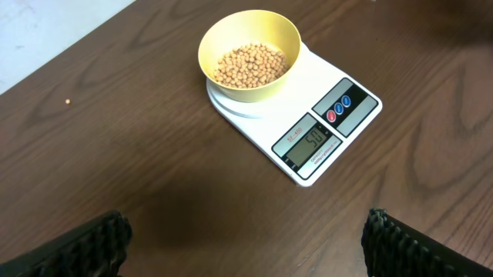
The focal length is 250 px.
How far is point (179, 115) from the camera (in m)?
0.355
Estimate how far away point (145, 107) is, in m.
0.368
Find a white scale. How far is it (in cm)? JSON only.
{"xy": [302, 125], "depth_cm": 30.3}
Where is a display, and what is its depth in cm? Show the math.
Position in the image: (313, 139)
Endpoints: (292, 161), (320, 132)
Size in the image = √((320 − 292)² + (161 − 132)²) = 40 px
Real size ≈ 4.9 cm
Depth = focal length × real size ÷ size in the image = 250 × 4.9 ÷ 40 = 30.6 cm
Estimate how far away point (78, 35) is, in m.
0.450
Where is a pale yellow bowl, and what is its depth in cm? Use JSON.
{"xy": [250, 26], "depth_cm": 32.2}
